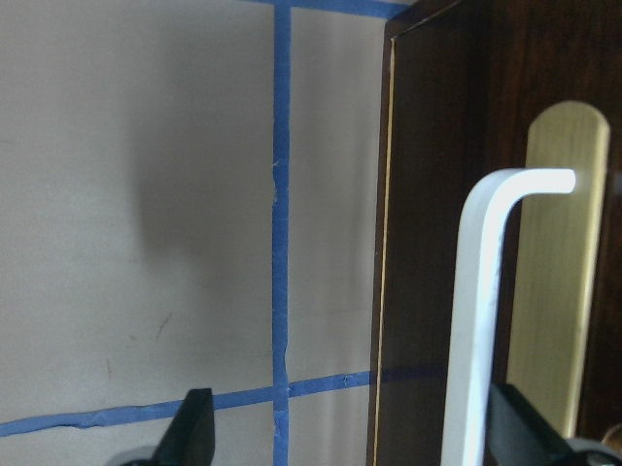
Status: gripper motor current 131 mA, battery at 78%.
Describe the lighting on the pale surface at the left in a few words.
Dim, with a soft shadow

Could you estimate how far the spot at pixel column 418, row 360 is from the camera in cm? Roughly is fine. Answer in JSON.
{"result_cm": 25}

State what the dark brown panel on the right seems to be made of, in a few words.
Dark stained wood

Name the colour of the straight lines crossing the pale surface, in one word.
Blue

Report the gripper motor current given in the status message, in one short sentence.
The gripper motor current is 131 mA.

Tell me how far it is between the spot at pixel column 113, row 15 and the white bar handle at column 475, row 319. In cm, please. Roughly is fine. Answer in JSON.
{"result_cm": 23}

